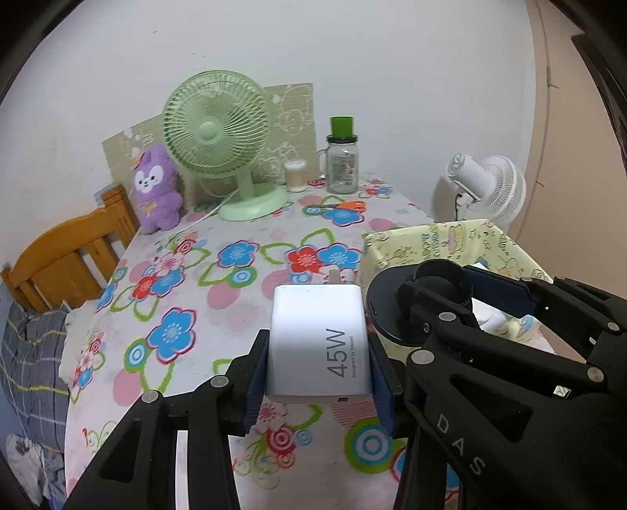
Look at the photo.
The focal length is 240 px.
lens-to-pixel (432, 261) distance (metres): 0.14
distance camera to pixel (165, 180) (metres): 0.46
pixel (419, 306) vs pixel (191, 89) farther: pixel (191, 89)
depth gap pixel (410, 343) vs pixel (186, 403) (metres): 0.05
